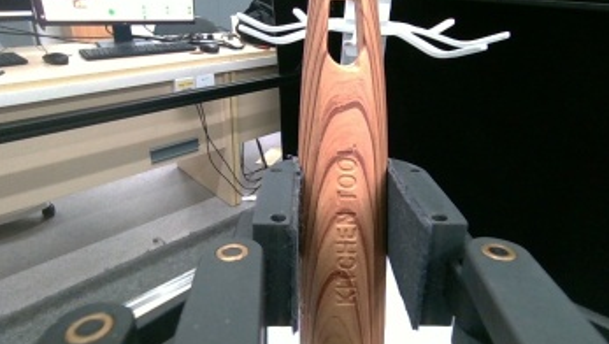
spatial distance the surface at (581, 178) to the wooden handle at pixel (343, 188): 1.119m
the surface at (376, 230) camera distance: 0.097m
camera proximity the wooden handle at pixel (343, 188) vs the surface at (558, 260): The wooden handle at pixel (343, 188)
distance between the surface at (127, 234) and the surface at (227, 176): 0.518m
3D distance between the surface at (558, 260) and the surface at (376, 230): 1.214m
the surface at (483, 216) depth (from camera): 1.194m
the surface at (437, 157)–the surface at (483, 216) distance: 0.233m
